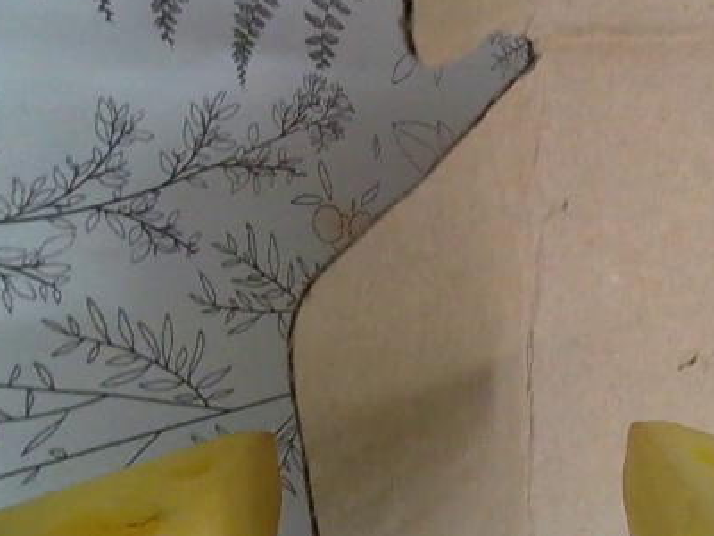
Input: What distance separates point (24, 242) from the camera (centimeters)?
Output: 13.2 centimeters
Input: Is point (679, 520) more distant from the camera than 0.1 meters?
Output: no
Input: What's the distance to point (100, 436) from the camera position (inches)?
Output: 5.6 inches
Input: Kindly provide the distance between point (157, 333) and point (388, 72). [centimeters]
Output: 8.9 centimeters
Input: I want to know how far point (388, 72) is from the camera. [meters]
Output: 0.184 meters
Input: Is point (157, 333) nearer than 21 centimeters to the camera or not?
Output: yes
